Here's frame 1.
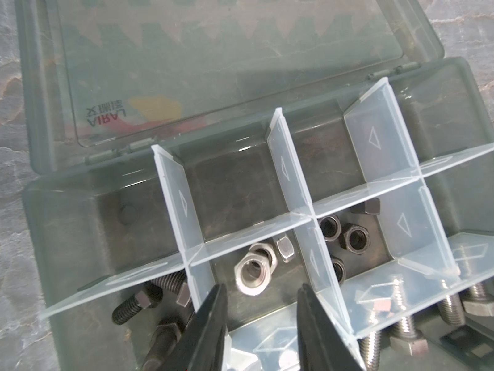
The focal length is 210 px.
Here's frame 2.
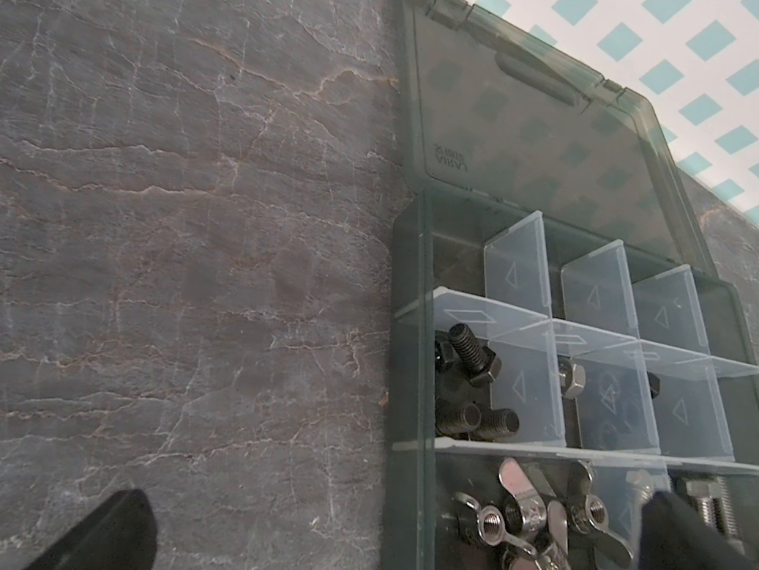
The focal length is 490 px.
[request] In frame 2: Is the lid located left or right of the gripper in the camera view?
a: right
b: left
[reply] a: right
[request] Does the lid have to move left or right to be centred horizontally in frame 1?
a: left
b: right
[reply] b: right
